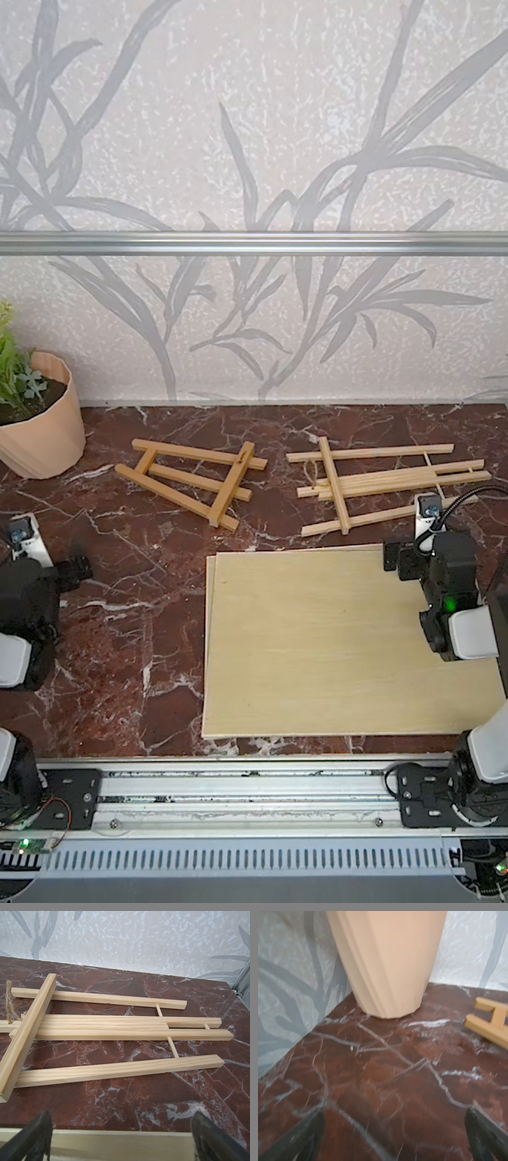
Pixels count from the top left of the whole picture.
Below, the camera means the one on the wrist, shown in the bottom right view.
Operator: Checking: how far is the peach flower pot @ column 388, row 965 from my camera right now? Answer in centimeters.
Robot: 21
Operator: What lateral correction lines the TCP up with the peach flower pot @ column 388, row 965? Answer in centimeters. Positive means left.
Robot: 1
